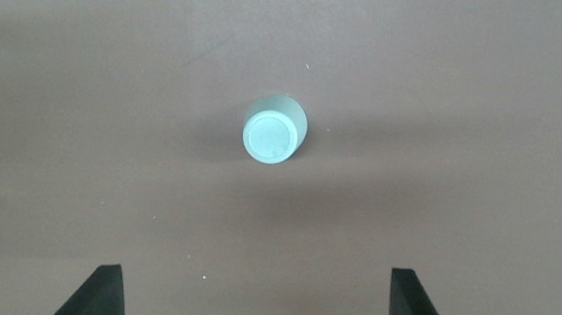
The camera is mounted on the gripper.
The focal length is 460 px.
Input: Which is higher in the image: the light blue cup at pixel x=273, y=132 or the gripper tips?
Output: The light blue cup at pixel x=273, y=132.
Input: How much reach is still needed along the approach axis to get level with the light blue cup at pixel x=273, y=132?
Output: 30.2 cm.
